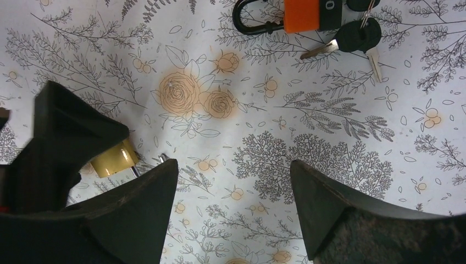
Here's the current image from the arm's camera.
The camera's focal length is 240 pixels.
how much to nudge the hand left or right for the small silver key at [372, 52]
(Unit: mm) Should be 116 mm to the right.
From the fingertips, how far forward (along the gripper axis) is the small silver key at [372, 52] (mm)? That'd be 98 mm.
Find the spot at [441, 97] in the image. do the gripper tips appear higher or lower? The gripper tips are lower in the image.
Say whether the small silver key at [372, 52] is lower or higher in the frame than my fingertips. In the frame, the small silver key at [372, 52] appears higher than the fingertips.
